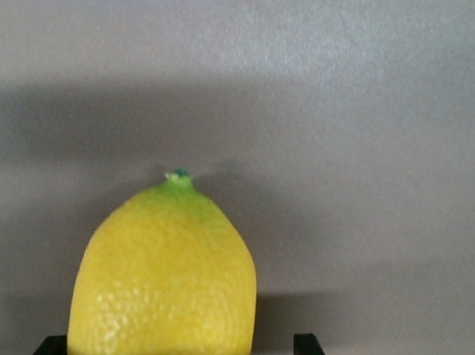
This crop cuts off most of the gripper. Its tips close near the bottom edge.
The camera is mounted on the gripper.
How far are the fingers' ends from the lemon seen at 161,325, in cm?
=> 5.6 cm.
